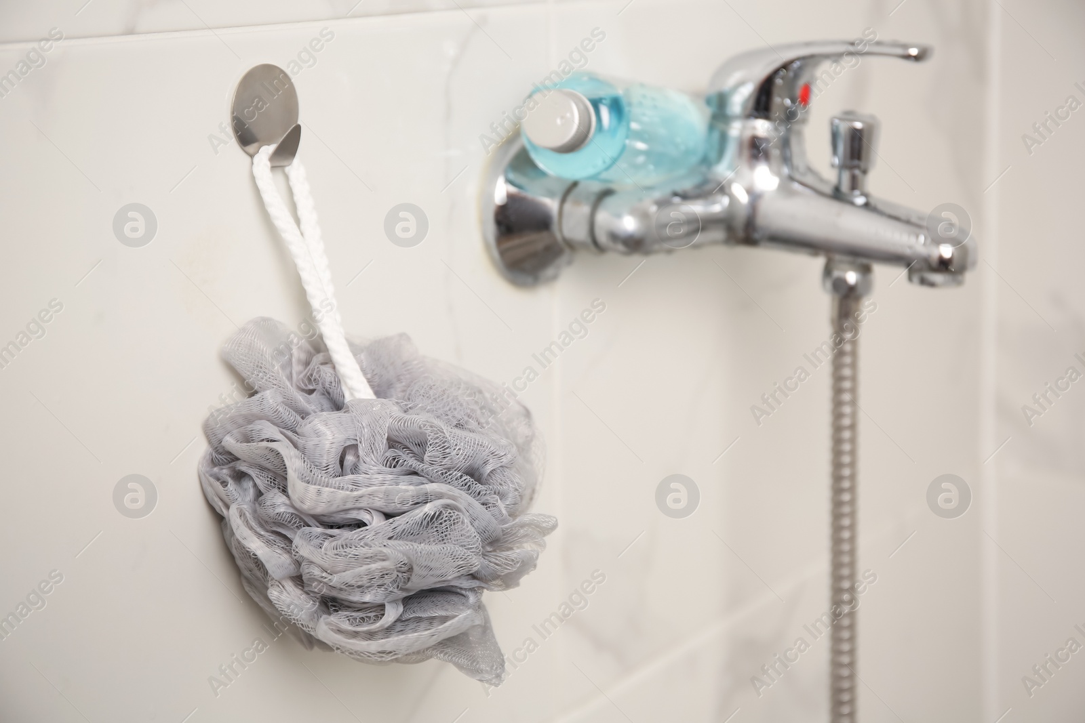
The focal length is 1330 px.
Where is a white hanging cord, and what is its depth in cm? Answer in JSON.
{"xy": [309, 265], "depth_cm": 46.4}
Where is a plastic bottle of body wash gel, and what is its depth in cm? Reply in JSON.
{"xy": [614, 131], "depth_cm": 53.1}
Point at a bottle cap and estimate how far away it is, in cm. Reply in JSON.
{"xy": [560, 120], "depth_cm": 51.5}
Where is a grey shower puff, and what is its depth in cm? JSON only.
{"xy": [376, 497], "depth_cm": 42.9}
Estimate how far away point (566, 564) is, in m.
0.605
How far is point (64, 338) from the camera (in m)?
0.422
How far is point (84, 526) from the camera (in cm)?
42.8
